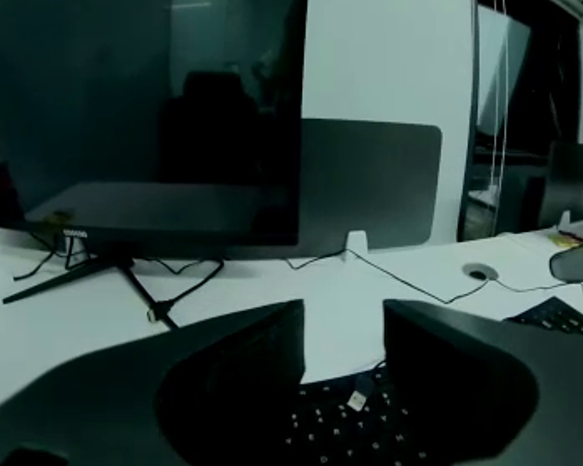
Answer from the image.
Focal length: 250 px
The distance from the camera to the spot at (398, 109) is 547 mm.
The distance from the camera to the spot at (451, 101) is 539 mm.
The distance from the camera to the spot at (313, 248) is 460 mm.
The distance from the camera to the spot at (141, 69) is 229 mm.
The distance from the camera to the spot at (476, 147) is 703 mm.
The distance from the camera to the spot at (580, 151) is 383 mm.
